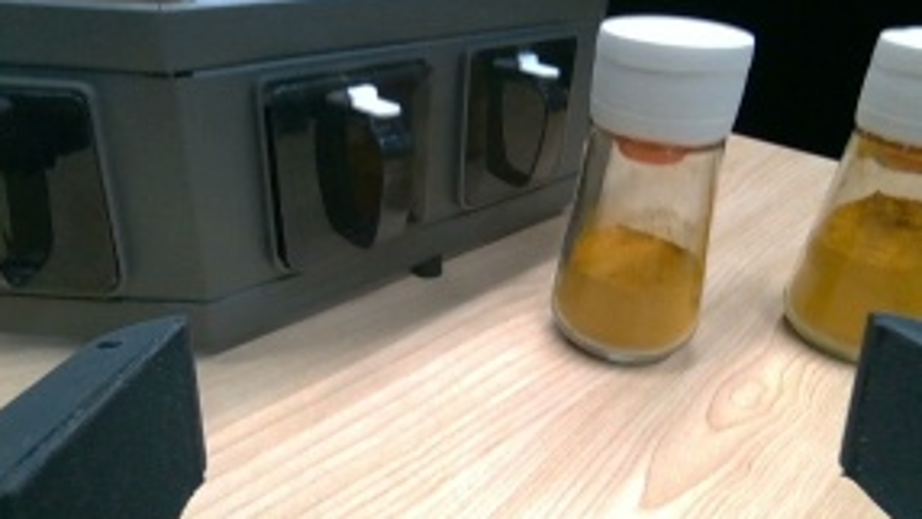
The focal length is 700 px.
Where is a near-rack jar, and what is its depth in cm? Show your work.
Location: (646, 185)
Edges: (582, 178), (712, 201)
Apparent span = sqrt((712 - 582)^2 + (201 - 178)^2) = 132 px
Physical span: about 5.2 cm
Distance = focal length * physical span / apparent span = 700 * 5.2 / 132 = 27.6 cm
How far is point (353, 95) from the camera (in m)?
0.274
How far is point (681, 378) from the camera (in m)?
0.302
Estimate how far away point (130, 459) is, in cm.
7.9
